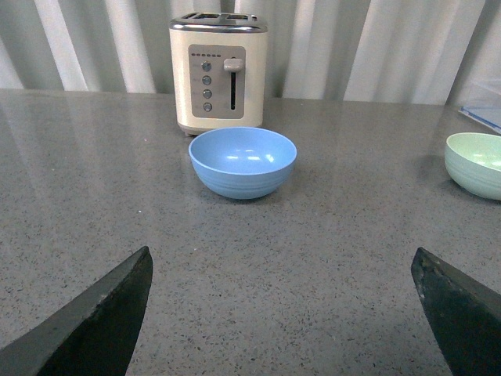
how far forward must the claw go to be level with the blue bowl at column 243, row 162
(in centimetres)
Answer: 33.6 cm
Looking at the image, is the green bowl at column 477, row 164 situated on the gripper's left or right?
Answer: right
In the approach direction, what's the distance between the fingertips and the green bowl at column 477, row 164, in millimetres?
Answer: 270 mm
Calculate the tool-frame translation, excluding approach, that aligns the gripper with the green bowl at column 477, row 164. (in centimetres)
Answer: right 27.1 cm / down 9.1 cm
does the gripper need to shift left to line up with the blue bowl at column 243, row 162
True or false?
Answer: true
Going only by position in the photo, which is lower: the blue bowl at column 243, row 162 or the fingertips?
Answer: the fingertips
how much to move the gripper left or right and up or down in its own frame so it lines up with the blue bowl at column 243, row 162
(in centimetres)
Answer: left 1.8 cm / down 11.9 cm
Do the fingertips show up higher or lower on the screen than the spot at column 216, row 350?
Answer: higher
